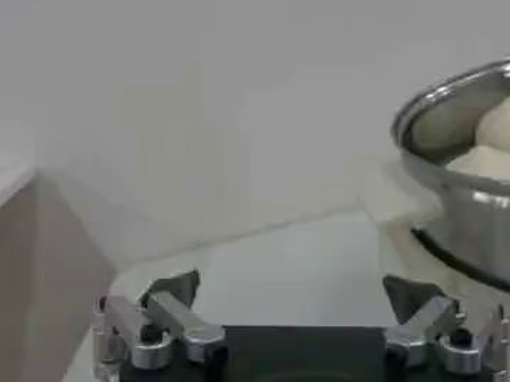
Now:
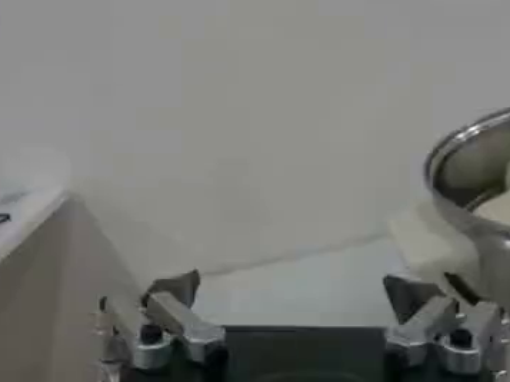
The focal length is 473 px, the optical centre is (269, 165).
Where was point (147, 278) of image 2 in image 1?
[120, 255]
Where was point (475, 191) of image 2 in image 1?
[443, 151]
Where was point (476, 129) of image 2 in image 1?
[445, 90]
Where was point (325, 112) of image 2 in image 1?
[295, 81]
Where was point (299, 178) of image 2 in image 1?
[271, 149]
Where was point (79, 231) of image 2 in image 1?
[47, 209]
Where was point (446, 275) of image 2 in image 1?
[413, 231]
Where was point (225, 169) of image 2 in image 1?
[195, 142]
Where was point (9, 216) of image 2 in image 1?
out of view
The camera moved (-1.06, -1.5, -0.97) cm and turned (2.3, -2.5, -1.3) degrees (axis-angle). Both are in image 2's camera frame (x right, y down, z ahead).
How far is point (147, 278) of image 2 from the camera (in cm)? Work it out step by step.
Match in image 1: (120, 255)
Lens distortion: small
Without the rotation = (120, 255) rotated by (-2.3, 2.5, 1.3) degrees = (139, 270)
Disparity in x = 139 − 147 = -8 px, too small to triangulate
Estimated depth ≈ 80.7 cm
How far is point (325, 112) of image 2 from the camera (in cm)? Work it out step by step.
Match in image 1: (295, 81)
Lens distortion: small
Without the rotation = (295, 81) rotated by (-2.3, 2.5, 1.3) degrees = (317, 101)
Disparity in y = 101 − 112 = -11 px
Pixels from centre = 101 − 165 = -64 px
Depth = (focal length × move down − pixels from centre × move ahead) / disparity = (473 × (-1.5) − (-64) × (-0.97)) / (-11) = (-709.5 − 62.08) / (-11) = -771.58 / (-11) = 70.1 cm
